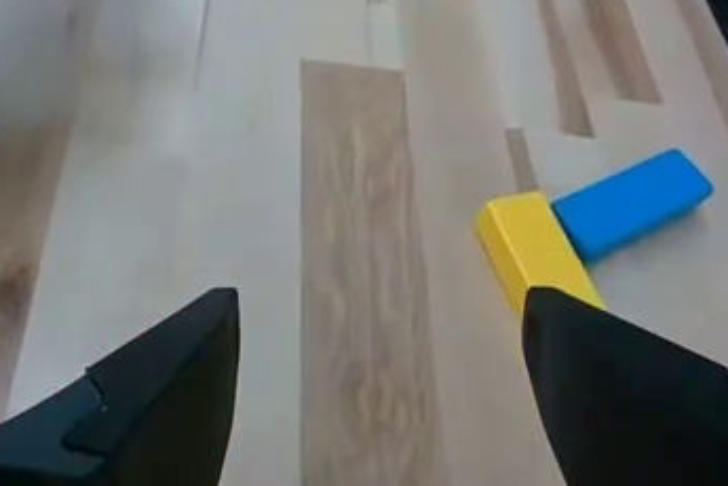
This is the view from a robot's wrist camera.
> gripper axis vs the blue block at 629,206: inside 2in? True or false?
False.
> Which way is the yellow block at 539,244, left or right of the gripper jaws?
right
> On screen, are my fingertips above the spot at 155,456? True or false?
True.
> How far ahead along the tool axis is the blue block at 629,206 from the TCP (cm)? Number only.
15.4
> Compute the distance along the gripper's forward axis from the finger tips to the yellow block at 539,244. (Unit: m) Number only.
0.131
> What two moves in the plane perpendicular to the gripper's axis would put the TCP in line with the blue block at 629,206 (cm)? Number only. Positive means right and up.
11.2, -3.5
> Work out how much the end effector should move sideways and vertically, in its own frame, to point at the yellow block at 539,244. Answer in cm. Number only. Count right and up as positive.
7.0, -4.1
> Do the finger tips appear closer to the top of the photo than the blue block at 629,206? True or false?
False.
